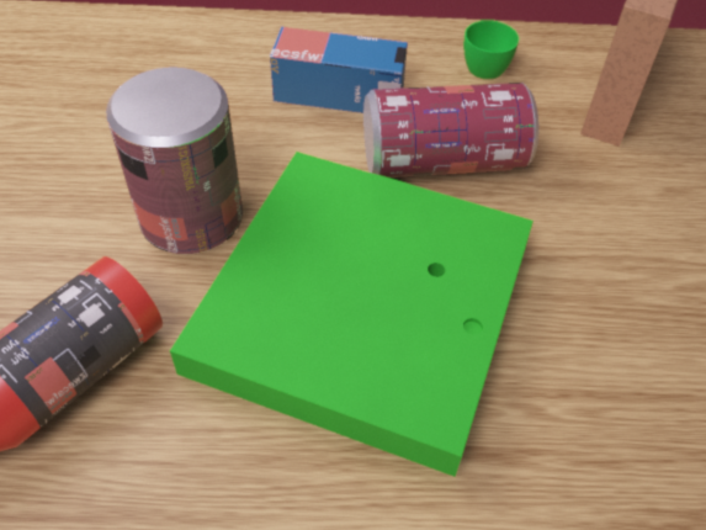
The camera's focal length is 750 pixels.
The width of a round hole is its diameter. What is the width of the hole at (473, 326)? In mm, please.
12

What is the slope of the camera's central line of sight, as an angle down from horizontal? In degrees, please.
52

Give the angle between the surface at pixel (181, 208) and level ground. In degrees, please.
90

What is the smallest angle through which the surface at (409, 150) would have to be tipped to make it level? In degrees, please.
71

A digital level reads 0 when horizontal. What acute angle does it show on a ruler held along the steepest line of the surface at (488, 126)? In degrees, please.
45

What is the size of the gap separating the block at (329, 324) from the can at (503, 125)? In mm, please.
5

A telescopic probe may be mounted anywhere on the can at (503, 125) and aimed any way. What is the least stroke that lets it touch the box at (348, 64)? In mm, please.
21

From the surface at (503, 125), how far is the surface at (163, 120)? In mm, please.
238

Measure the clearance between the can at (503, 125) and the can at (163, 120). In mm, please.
97

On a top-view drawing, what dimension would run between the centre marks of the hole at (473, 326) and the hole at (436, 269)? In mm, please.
48

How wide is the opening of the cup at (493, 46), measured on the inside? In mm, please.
44

